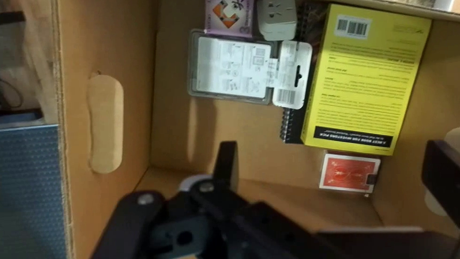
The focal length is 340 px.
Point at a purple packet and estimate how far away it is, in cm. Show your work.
Position in the image: (229, 11)
Opposite edges: (205, 8), (253, 12)
Size in the image = sqrt((253 - 205)^2 + (12 - 8)^2) = 48 px
Physical size ≈ 6.3 cm
Distance from the camera = focal length * physical size / size in the image = 340 * 6.3 / 48 = 44.6 cm
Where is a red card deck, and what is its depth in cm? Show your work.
Position in the image: (349, 174)
Opposite edges: (321, 170), (376, 176)
Size in the image = sqrt((376 - 321)^2 + (176 - 170)^2) = 55 px
Physical size ≈ 9.3 cm
Distance from the camera = focal length * physical size / size in the image = 340 * 9.3 / 55 = 57.5 cm
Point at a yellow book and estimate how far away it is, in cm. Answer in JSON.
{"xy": [365, 79], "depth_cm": 49.5}
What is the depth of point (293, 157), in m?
0.582
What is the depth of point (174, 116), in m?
0.555
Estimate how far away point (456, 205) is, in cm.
13.5
